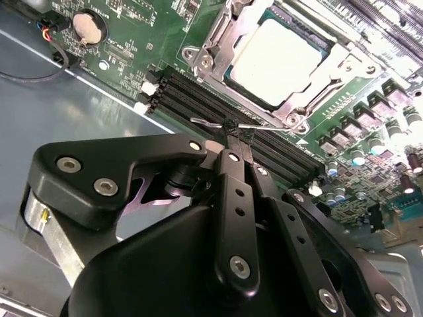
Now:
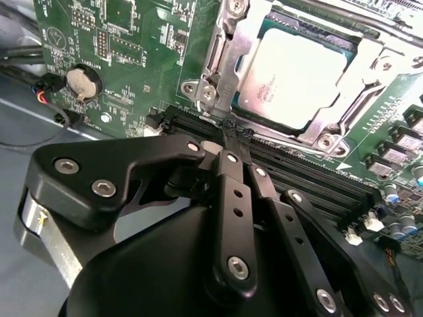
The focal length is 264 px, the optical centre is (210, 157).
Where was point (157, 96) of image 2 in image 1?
[158, 55]
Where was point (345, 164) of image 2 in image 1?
[303, 140]
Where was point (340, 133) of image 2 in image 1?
[304, 115]
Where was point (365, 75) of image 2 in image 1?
[332, 72]
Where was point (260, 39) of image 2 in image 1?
[259, 25]
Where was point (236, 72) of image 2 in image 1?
[234, 48]
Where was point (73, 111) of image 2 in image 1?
[71, 53]
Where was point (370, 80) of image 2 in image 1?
[335, 76]
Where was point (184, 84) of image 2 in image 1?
[185, 49]
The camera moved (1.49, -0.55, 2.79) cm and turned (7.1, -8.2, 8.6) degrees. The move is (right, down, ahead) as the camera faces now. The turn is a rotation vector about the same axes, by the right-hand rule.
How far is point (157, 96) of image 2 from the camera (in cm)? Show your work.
Match in image 1: (158, 55)
Lens distortion: small
Corrected for the turn = (158, 55) rotated by (-7.1, 8.2, -8.6) degrees = (186, 98)
Parallax in x = 186 - 157 = 29 px
Pixels from centre = 186 - 210 = -24 px
Depth = (focal length · move right - pixels from centre · move ahead) / parallax = (264 · 1.49 - (-24) · 2.79) / 29 = (393.36 - (-66.96)) / 29 = 460.32 / 29 = 15.9 cm
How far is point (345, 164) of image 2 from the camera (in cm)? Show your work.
Match in image 1: (303, 140)
Lens distortion: small
Corrected for the turn = (303, 140) rotated by (-7.1, 8.2, -8.6) degrees = (346, 155)
Parallax in y = 155 - 164 = -9 px, too small to triangulate
Depth by eye ≈ 15.6 cm
